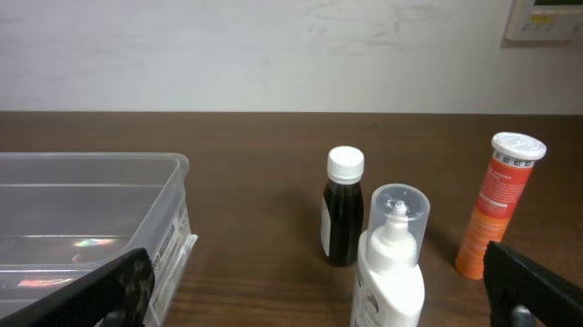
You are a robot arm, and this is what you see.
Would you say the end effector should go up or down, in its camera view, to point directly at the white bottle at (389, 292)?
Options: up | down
down

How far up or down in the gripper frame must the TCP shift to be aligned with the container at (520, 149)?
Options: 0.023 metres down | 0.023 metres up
0.023 metres down

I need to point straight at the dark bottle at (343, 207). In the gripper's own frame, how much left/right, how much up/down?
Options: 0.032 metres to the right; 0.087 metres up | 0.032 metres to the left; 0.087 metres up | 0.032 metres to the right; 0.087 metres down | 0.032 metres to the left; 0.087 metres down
0.032 metres to the right; 0.087 metres down

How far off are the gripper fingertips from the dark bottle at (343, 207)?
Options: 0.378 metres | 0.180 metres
0.180 metres

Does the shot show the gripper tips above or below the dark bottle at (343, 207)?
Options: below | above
below

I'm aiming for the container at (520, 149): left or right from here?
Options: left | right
right

